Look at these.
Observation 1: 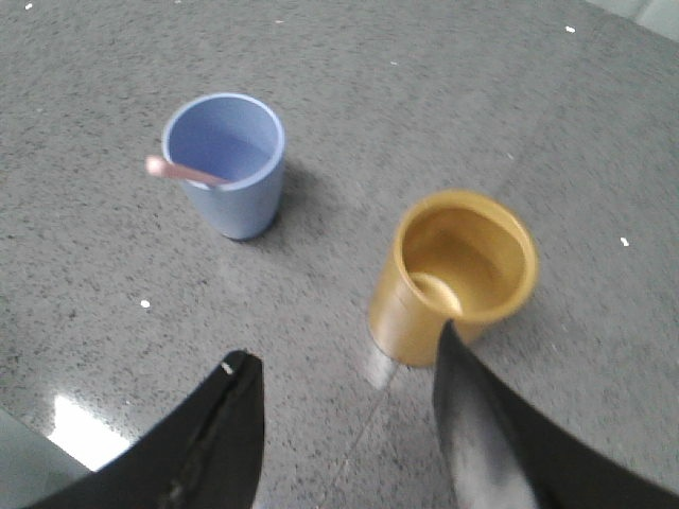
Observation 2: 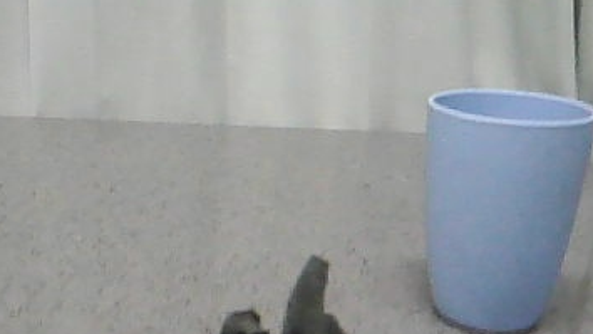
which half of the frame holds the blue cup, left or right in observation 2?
right
